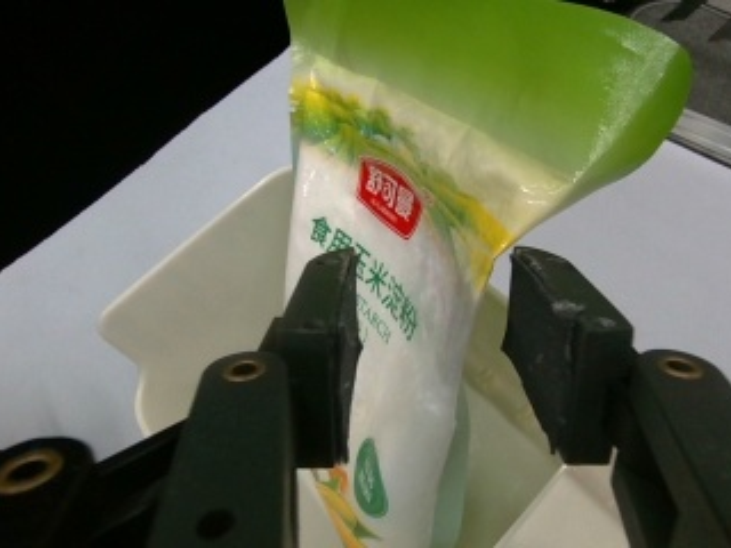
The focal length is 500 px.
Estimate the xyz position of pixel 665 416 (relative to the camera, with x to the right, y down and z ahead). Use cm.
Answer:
(3.7, 1.8, 5.9)

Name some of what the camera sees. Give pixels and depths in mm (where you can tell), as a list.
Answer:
- tray (186, 309): 245 mm
- bag (403, 263)

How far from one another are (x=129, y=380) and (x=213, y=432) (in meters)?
0.29

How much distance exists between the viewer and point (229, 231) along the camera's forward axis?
238mm

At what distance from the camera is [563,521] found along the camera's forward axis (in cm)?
20.8

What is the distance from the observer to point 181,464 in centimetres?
5.7

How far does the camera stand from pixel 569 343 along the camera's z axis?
0.251ft

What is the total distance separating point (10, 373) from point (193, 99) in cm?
90.8

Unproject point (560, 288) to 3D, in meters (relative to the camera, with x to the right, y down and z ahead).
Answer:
(0.034, 0.003, 0.085)

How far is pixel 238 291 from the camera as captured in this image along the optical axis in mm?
258

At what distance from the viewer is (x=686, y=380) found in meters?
0.06

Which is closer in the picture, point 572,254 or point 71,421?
point 572,254

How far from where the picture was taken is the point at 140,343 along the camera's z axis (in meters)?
0.24

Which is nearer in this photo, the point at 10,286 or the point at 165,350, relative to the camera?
the point at 165,350

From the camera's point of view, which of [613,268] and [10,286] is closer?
[613,268]

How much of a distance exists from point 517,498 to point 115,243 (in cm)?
33.1

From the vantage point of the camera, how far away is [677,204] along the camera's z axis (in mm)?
265

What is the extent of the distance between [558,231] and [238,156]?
25.2cm
